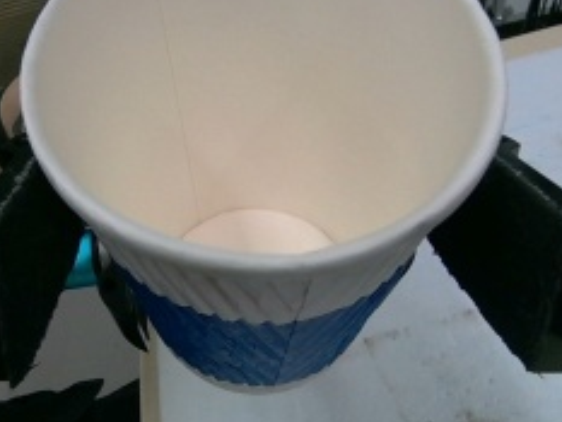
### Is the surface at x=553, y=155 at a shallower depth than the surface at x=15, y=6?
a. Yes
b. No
a. Yes

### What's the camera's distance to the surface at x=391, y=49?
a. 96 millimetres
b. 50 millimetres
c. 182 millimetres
a. 96 millimetres

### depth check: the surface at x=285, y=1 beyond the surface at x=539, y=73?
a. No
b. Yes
a. No

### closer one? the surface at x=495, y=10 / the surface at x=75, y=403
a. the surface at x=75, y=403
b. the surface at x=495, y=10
a. the surface at x=75, y=403

